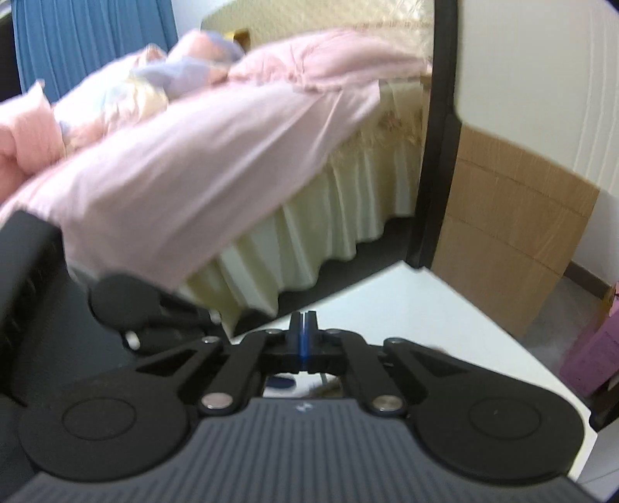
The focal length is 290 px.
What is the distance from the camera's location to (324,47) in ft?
1.829

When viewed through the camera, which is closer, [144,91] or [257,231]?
[257,231]

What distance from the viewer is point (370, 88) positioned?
578mm

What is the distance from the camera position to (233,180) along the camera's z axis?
459 mm

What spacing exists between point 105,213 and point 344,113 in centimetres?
48.7

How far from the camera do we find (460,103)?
0.219 metres

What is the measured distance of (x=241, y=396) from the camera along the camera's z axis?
60mm

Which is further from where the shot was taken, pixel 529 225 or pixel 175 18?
pixel 175 18

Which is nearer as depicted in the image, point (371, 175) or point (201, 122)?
point (201, 122)

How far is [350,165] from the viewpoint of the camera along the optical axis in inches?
24.62

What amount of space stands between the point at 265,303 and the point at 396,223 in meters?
0.464

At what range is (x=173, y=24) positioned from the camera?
6.828 ft

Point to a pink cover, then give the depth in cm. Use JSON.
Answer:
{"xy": [194, 155], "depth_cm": 41.4}

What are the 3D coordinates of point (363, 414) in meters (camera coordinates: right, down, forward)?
(0.012, 0.034, 0.051)

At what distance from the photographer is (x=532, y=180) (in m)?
0.402

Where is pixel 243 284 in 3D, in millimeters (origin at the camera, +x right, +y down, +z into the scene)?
(-112, 66, 546)

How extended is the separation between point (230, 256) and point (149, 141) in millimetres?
248

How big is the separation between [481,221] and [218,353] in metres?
0.629
